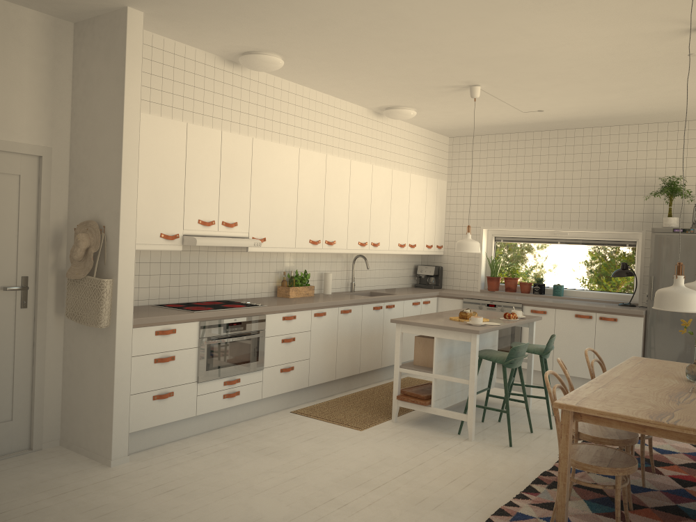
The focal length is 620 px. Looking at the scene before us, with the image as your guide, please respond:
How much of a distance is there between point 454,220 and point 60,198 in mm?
5039

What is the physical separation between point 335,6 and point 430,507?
118 inches

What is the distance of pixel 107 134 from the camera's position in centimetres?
395

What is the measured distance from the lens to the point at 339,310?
19.3 feet

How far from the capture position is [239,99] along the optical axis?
16.5 feet

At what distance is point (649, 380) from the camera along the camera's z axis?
143 inches

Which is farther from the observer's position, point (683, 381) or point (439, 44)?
point (439, 44)

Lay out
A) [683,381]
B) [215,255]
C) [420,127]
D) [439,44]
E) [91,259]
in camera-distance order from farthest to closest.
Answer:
1. [420,127]
2. [215,255]
3. [439,44]
4. [91,259]
5. [683,381]

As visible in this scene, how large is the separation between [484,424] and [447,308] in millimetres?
2320

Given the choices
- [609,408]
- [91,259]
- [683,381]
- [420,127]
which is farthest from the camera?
[420,127]

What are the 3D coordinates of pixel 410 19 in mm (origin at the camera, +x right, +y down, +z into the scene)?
(394, -1512, 3843)

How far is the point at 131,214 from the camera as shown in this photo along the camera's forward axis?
3.94 m

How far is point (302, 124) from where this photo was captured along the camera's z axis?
223 inches

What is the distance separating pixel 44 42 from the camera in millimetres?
4033

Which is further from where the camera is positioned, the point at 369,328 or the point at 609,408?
the point at 369,328

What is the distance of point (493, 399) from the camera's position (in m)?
6.11

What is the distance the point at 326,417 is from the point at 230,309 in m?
1.26

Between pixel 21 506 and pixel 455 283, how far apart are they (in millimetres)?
5692

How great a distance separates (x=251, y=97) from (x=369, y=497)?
3264 millimetres

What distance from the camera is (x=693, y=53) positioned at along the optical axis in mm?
4261

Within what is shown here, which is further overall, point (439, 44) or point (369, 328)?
point (369, 328)

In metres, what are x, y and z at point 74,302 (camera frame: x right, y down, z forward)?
(-1.79, 0.27, 4.05)

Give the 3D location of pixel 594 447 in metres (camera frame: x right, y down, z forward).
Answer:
(1.36, 1.03, 3.41)
